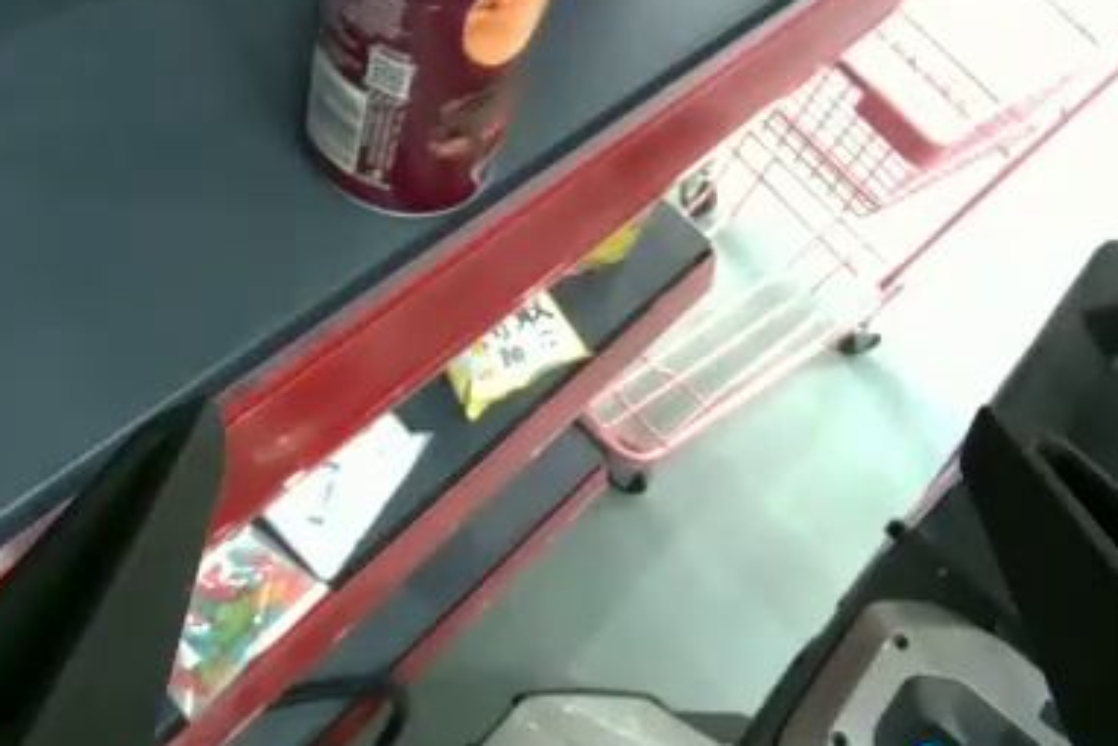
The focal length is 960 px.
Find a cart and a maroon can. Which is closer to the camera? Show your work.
Cart: at (823, 258), depth ≈ 157.5 cm
Maroon can: at (428, 68), depth ≈ 26.4 cm
Comparison: 26.4 < 157.5
Closer to the camera: maroon can
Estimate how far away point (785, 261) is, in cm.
156.8
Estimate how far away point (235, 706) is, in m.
0.650
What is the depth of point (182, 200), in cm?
29.6
